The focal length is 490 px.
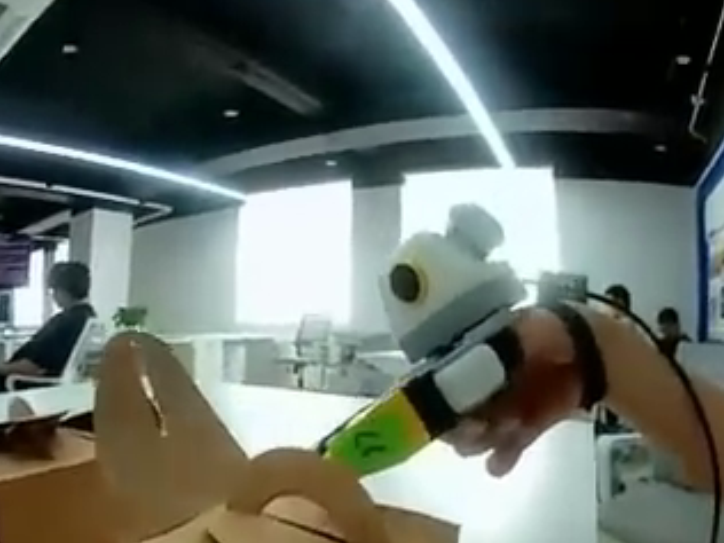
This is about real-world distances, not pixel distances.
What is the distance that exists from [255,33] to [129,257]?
4.16 metres

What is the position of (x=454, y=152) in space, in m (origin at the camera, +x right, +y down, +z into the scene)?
(0.922, -1.213, 4.689)

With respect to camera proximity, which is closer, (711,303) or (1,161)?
(711,303)

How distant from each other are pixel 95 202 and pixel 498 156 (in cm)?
472.3

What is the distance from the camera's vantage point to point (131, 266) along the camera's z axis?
6046mm

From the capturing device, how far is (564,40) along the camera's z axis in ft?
8.94

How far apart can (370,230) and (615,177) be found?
8.504 feet

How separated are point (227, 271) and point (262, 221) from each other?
0.73 meters

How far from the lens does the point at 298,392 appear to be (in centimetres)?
102.4

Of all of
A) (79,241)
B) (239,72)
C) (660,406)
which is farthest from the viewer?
(79,241)

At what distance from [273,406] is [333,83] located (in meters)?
3.26

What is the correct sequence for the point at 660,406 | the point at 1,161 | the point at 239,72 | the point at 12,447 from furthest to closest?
1. the point at 1,161
2. the point at 239,72
3. the point at 660,406
4. the point at 12,447

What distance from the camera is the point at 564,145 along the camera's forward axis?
14.377 feet

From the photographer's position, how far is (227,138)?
4514 millimetres

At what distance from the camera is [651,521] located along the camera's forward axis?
3.599 feet

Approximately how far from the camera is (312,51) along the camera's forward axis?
3.11 meters

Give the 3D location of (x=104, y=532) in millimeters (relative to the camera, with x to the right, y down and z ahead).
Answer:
(-157, 151, 230)

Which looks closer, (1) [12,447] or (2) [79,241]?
(1) [12,447]

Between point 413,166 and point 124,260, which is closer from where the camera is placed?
point 413,166

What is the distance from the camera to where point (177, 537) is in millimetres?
144

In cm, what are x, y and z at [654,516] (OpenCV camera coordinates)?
(89.2, 65.2, 110.5)

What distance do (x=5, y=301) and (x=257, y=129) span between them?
8.779ft

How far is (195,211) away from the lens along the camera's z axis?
19.408 ft
